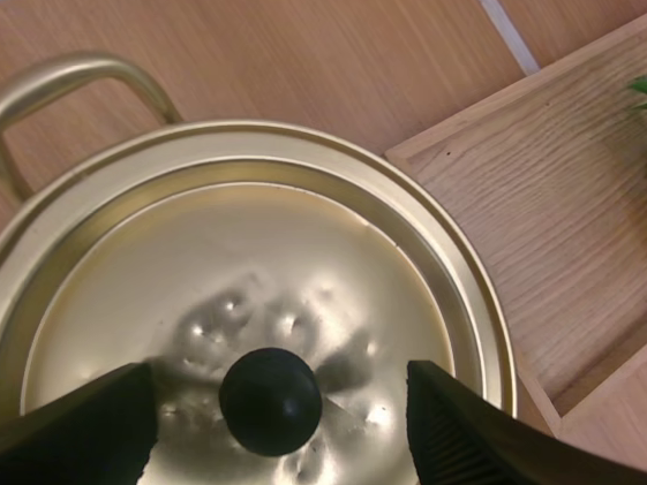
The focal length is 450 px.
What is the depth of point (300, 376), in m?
0.112
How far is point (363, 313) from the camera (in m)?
0.146
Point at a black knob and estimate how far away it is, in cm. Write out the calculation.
Position in the image: (269, 392)
Opposite edges: (254, 352), (287, 452)
Size in pixels = sqrt((287 - 254)**2 + (452 - 352)**2) = 105 px
Actual size ~ 2.7 cm
Distance from the camera = focal length * actual size / size in pixels = 450 * 2.7 / 105 = 11.6 cm
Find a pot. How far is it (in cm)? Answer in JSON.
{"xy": [202, 244], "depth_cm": 14.0}
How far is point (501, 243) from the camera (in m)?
0.238
